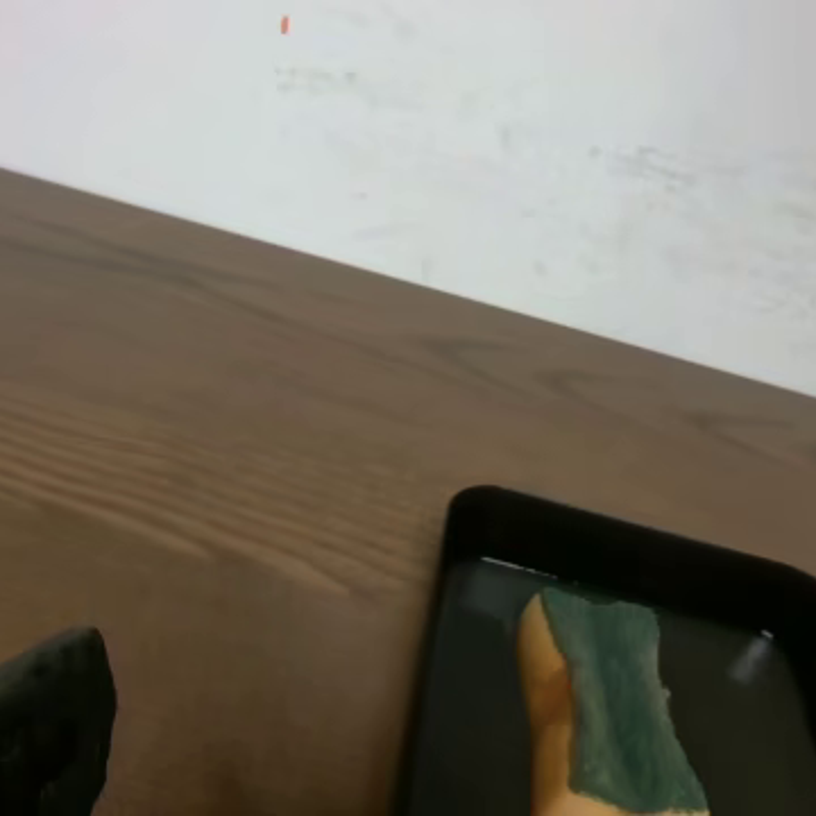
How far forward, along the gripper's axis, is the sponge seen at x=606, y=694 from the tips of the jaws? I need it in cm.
12.1 cm
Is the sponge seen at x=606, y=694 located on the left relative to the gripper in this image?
nope
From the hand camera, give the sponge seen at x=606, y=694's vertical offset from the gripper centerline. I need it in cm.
down: 13.6 cm
